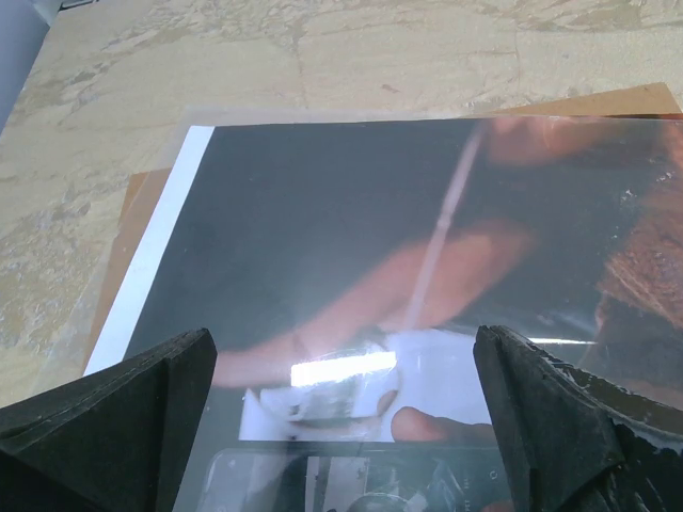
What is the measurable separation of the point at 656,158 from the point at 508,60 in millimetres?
106

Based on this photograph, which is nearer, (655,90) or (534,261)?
(534,261)

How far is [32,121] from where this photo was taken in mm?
343

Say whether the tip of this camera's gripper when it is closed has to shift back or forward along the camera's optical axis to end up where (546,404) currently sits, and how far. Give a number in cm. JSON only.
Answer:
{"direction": "back", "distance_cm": 5.2}

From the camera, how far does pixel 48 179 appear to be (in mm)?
306

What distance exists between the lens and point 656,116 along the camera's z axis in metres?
0.22

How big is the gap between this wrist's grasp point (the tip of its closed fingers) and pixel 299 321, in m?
0.07

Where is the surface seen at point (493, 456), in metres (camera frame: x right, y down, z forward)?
(0.056, 0.073, 0.163)

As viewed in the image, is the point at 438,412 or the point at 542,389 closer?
the point at 542,389

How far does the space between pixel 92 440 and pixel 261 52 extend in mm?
298

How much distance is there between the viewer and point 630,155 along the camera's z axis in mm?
213

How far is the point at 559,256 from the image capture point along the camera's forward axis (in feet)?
0.64

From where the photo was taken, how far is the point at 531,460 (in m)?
0.10

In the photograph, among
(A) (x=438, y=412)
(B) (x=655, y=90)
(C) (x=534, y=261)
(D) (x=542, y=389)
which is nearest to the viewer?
(D) (x=542, y=389)

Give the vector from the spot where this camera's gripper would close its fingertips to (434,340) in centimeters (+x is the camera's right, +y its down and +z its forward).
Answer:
(3.7, 0.9, 4.2)

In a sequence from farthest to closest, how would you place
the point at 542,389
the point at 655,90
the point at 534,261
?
1. the point at 655,90
2. the point at 534,261
3. the point at 542,389

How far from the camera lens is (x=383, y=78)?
28.5 cm

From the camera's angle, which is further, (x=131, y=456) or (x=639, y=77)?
(x=639, y=77)

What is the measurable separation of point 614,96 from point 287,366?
0.22 metres

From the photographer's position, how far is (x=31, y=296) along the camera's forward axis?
0.26 metres

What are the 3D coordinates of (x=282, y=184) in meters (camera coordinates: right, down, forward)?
(-0.032, -0.040, 0.256)

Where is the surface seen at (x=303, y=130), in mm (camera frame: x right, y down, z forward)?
(-22, -74, 274)

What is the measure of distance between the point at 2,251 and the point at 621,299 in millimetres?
330

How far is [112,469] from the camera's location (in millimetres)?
92

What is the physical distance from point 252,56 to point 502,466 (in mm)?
297

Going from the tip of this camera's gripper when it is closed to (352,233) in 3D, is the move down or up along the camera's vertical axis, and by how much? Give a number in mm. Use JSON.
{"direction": "up", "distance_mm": 38}

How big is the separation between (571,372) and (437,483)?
8.8cm
